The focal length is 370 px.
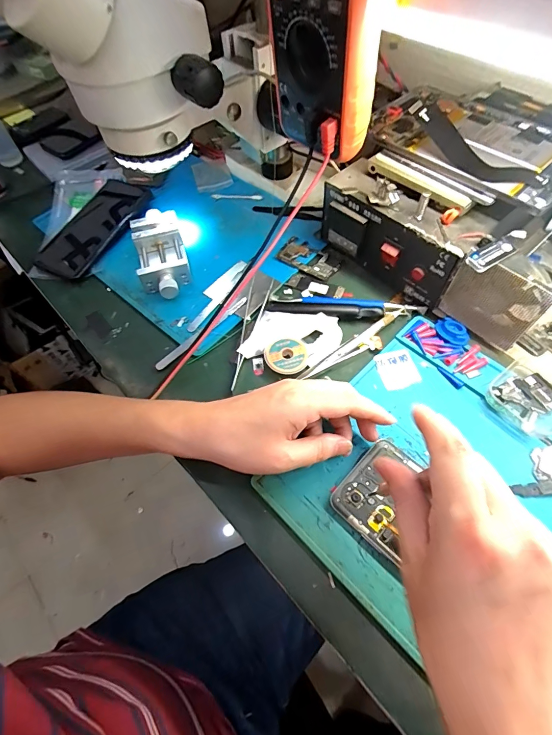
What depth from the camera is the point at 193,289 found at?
435 mm

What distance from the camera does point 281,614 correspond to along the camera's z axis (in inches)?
18.20

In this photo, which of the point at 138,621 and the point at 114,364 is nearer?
the point at 114,364

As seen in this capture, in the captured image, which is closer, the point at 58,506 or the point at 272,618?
the point at 272,618

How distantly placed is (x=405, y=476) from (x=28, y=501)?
1223 mm

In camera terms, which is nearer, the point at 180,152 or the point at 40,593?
the point at 180,152

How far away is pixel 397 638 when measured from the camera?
9.87 inches

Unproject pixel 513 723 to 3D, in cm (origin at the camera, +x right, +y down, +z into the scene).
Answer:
(9.5, 14.3, 14.7)

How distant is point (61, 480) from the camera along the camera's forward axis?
110.5 centimetres

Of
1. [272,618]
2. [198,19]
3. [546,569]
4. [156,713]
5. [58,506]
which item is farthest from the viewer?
[58,506]

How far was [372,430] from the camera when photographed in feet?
1.014

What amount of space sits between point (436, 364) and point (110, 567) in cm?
99.2

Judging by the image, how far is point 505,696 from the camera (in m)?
0.149

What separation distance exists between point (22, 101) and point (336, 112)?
71.0cm

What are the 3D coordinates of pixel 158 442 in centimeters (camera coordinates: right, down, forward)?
(-9.1, 5.8, 28.4)

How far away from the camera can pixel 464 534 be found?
160 millimetres

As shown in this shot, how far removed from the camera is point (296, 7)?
25.4cm

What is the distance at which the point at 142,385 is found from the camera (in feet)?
1.224

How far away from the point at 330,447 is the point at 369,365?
0.113m

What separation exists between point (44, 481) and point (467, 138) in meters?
1.281

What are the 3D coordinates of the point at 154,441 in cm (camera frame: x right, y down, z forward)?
(-9.4, 5.8, 28.5)

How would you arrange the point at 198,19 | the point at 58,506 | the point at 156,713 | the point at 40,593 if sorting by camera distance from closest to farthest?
1. the point at 198,19
2. the point at 156,713
3. the point at 40,593
4. the point at 58,506

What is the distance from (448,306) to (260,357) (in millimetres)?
204
